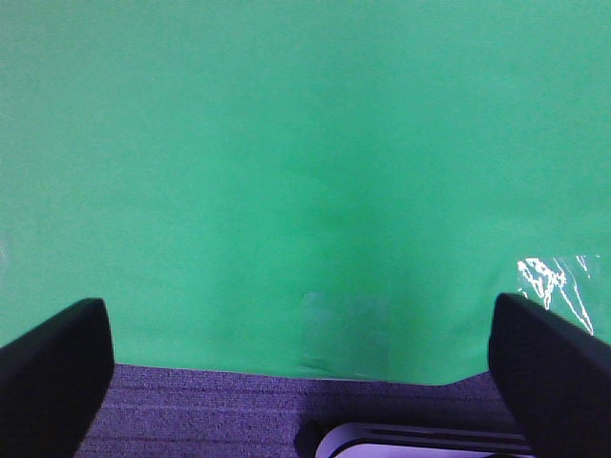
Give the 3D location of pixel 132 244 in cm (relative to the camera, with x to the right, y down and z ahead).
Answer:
(-11.6, 2.5, 31.9)

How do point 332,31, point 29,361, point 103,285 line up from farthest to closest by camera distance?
point 332,31 > point 103,285 > point 29,361

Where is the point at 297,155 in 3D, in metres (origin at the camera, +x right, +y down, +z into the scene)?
(-0.005, -0.038, 0.336)

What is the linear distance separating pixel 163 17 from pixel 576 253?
340 mm

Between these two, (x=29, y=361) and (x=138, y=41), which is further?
(x=138, y=41)

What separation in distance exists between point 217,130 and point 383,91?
12.5cm

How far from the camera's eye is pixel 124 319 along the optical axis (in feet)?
1.017

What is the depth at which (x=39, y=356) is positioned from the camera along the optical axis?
0.293 ft

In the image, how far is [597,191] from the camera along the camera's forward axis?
0.340m

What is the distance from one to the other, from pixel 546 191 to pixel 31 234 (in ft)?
1.170

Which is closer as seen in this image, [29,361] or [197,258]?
[29,361]

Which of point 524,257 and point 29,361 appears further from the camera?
point 524,257

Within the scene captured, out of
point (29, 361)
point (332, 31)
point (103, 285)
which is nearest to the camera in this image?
point (29, 361)

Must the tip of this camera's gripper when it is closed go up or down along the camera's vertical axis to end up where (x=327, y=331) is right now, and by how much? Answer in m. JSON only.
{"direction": "down", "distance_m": 0.050}

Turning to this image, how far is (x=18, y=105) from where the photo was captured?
33.3cm

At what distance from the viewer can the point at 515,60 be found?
356mm

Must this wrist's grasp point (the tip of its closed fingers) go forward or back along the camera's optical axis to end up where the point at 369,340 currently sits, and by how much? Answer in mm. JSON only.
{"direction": "forward", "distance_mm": 192}

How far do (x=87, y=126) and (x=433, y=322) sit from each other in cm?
27.4

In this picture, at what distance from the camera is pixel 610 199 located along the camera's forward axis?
1.111 ft

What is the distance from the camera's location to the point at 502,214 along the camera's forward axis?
1.095ft

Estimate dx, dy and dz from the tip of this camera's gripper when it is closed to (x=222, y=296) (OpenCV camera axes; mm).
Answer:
(-54, 27, 194)

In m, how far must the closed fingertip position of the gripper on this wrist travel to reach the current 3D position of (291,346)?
0.199

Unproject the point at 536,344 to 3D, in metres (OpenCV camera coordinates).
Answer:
(0.050, 0.029, 0.102)

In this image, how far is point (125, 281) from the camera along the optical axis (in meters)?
0.314

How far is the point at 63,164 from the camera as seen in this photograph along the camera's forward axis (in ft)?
1.076

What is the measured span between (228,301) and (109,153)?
0.437ft

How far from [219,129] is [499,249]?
8.43 inches
